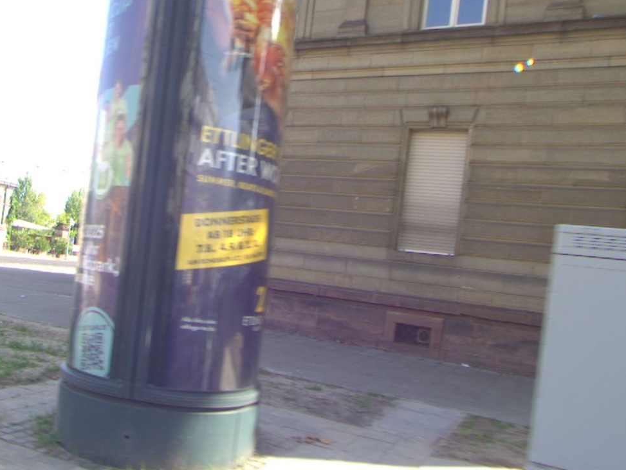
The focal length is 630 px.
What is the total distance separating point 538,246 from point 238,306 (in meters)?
7.77

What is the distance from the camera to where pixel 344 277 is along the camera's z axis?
12.0m

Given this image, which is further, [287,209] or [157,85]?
[287,209]

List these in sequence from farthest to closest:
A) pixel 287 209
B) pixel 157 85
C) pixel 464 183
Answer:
pixel 287 209, pixel 464 183, pixel 157 85

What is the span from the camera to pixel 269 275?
457cm

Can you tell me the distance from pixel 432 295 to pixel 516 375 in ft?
5.90

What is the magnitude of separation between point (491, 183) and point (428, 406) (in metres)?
5.39

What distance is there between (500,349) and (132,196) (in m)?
8.26

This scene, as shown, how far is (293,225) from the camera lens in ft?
40.9

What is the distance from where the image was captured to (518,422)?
272 inches

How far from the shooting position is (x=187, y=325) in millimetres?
4085

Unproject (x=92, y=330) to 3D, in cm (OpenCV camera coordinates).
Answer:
(-150, 63, 414)

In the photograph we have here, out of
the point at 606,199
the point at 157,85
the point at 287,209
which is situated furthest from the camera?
the point at 287,209

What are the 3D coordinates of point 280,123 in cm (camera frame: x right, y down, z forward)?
(-24, -77, 463)

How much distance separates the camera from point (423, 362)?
10460 millimetres

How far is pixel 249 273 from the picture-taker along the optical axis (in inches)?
172

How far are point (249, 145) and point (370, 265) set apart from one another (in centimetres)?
774

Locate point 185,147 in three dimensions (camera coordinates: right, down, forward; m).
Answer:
(-0.82, -0.54, 4.05)

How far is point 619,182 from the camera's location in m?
10.7

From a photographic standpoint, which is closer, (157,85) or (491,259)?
(157,85)

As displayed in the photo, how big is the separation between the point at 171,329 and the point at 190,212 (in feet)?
2.44

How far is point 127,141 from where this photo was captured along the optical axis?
416 centimetres

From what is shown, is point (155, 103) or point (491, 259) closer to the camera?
point (155, 103)
